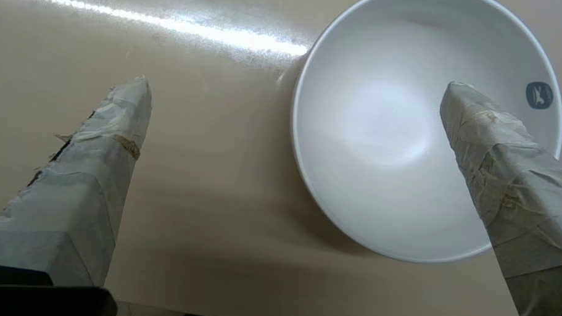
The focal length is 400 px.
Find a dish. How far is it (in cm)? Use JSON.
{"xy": [393, 137], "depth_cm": 20.9}
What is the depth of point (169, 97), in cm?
21.7
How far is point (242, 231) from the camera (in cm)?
21.9
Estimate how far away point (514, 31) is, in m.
0.164
